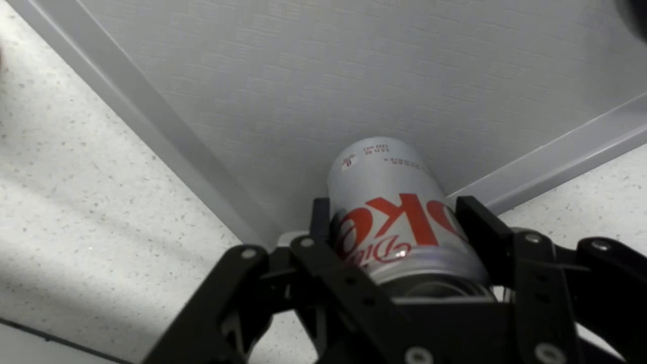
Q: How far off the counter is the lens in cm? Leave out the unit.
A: 20.6
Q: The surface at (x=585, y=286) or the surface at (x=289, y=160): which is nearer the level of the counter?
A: surface at (x=289, y=160)
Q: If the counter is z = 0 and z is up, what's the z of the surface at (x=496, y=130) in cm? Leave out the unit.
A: 0.0
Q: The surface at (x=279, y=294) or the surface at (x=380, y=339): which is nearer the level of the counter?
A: surface at (x=279, y=294)
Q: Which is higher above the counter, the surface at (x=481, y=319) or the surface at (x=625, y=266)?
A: surface at (x=481, y=319)
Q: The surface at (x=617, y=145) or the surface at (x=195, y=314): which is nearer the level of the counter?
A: surface at (x=617, y=145)
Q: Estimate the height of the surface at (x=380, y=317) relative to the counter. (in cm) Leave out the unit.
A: 15.1
